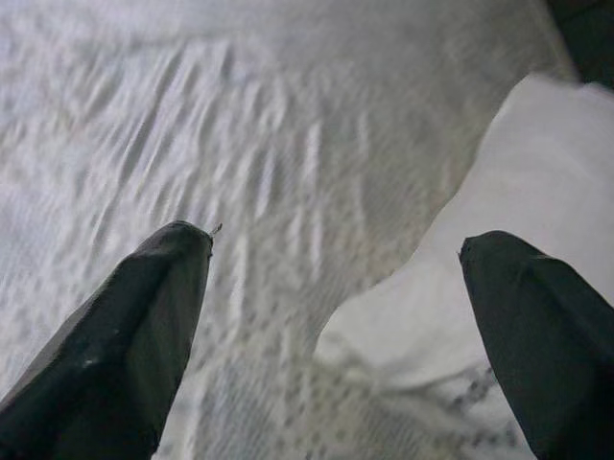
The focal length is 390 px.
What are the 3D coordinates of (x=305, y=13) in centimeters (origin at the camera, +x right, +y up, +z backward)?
(-0.7, 36.4, -66.0)

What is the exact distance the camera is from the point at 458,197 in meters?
0.480

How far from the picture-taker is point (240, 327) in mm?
365

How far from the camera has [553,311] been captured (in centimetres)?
6.8

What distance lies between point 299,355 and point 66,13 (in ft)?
1.704

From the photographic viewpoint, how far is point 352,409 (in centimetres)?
36.0

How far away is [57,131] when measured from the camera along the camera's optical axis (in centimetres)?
41.4

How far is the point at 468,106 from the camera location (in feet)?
2.217

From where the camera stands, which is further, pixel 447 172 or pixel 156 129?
pixel 447 172

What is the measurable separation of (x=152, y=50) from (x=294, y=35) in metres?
0.225

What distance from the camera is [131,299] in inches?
2.50

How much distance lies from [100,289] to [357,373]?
0.346 m

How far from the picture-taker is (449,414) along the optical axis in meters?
0.341

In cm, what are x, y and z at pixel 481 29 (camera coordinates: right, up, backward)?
(37.3, 43.0, -84.2)

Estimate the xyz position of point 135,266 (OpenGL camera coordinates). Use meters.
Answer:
(-0.032, -0.007, -0.071)

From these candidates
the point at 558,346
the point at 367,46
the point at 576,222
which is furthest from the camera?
the point at 367,46

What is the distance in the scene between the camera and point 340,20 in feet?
2.239

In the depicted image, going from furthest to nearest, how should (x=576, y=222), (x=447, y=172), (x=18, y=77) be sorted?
1. (x=447, y=172)
2. (x=18, y=77)
3. (x=576, y=222)

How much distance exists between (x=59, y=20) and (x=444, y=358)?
59.2 cm

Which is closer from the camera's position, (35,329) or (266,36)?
(35,329)

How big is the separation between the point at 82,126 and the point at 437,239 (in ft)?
1.330

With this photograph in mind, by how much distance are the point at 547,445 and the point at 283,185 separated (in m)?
0.410

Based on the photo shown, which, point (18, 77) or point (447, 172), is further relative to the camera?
point (447, 172)
